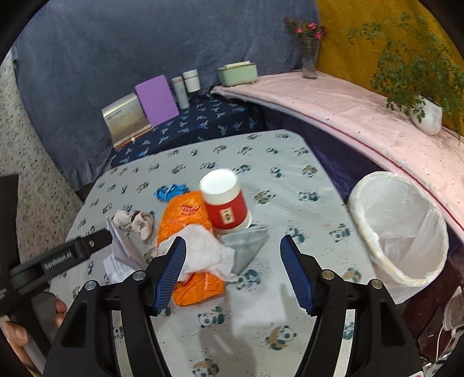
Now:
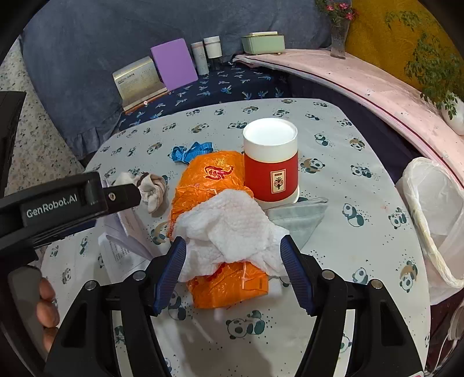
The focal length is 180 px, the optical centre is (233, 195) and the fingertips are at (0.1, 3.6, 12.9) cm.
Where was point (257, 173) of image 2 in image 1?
[212, 211]
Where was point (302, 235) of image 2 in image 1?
[246, 252]
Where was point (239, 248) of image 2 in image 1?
[200, 262]
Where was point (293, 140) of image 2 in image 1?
[232, 188]
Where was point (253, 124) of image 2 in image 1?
[208, 176]
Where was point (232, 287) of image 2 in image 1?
[199, 289]
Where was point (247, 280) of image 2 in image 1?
[209, 284]
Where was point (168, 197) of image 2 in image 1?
[156, 229]
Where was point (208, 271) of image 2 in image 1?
[183, 278]
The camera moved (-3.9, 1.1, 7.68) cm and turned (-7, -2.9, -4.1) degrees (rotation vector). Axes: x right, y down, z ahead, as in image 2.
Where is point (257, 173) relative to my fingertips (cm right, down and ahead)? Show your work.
Match in image 1: (212, 211)
Lens distortion: small
With the camera's turn undone = (212, 211) rotated by (7, 2.9, 4.1) degrees = (221, 188)
Disparity in x = 221 - 257 = -36 px
Pixels from centre = 221 - 233 = -12 px
Depth = (focal length * move right - pixels from centre * move ahead) / disparity = (180 * (-3.9) - (-12) * 7.68) / (-36) = (-702 - (-92.16)) / (-36) = -609.84 / (-36) = 16.9 cm
Right of the camera = (x - centre x) * depth / focal length = (257 - 233) * 16.9 / 180 = 2.3 cm
Down from the camera = (y - centre y) * depth / focal length = (173 - 195) * 16.9 / 180 = -2.1 cm
From the fingertips = (right, down, depth) - fingertips = (2.3, -2.1, 16.9) - (0.1, 3.6, 12.9) = (2.2, -5.7, 4.0) cm
Between the fingers? no
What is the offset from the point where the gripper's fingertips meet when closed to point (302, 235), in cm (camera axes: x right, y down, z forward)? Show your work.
Match in image 1: (246, 252)
Lens distortion: too large to triangulate
Estimated depth ~ 15.7 cm
Right of the camera ~ 6.5 cm
Down from the camera ~ 3.7 cm
From the fingertips = (right, down, depth) - fingertips = (6.5, 3.7, 15.7) - (0.1, 3.6, 12.9) = (6.4, 0.1, 2.8) cm
Between the fingers? no
